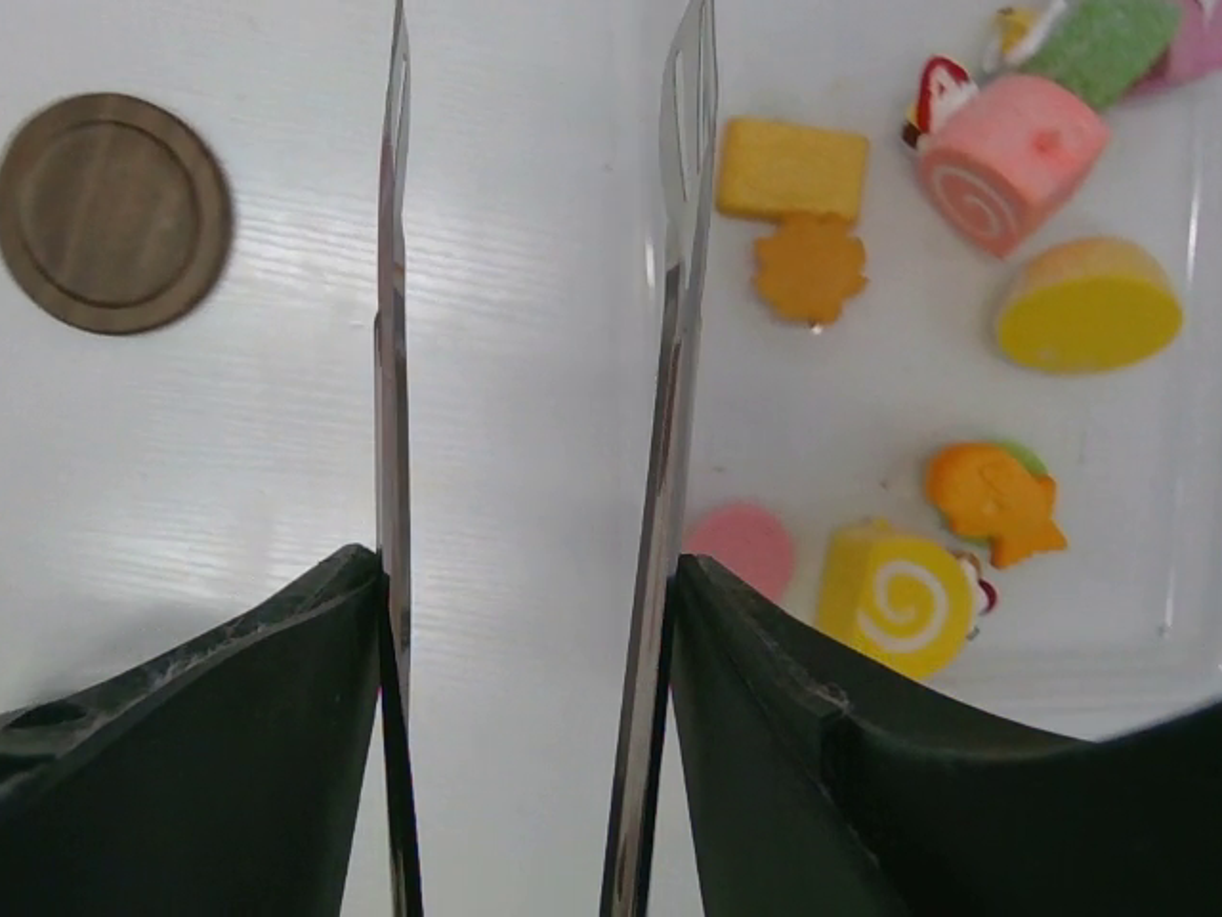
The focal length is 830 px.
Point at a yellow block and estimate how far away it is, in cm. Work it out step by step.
Position in the image: (789, 163)
Opposite edges: (719, 164), (864, 181)
Span in the image = √((864 − 719)² + (181 − 164)²) = 146 px
Physical span ≈ 5.6 cm
Distance = focal length × physical span / span in the image = 830 × 5.6 / 146 = 31.8 cm
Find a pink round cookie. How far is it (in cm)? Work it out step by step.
Position in the image: (743, 535)
Opposite edges: (703, 518), (793, 569)
Span in the image = √((793 − 703)² + (569 − 518)²) = 103 px
Physical span ≈ 4.2 cm
Distance = focal length × physical span / span in the image = 830 × 4.2 / 103 = 33.8 cm
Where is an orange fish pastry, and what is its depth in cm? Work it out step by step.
Position in the image: (991, 497)
Opposite edges: (938, 452), (1058, 550)
Span in the image = √((1058 − 938)² + (550 − 452)²) = 155 px
Physical span ≈ 6.3 cm
Distance = focal length × physical span / span in the image = 830 × 6.3 / 155 = 33.7 cm
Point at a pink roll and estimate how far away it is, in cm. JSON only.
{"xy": [1007, 161], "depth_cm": 26.9}
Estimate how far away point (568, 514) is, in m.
0.34
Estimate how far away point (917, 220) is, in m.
0.33
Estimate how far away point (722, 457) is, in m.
0.34
